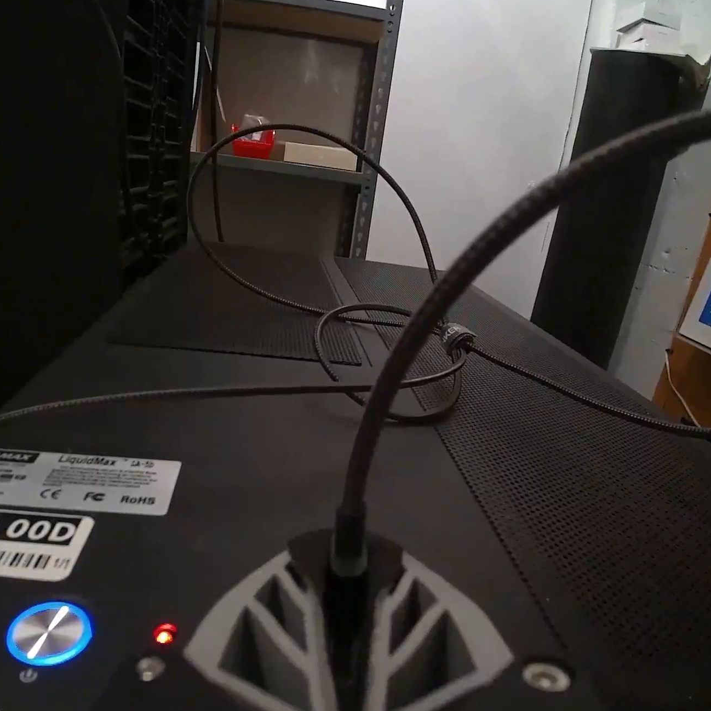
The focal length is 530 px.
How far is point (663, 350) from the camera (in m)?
1.432
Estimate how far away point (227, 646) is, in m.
0.087
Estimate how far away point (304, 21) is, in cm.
125.6
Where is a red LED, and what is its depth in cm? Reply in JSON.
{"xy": [166, 633], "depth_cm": 11.2}
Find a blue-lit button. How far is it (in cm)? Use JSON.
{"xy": [47, 633], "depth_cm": 10.6}
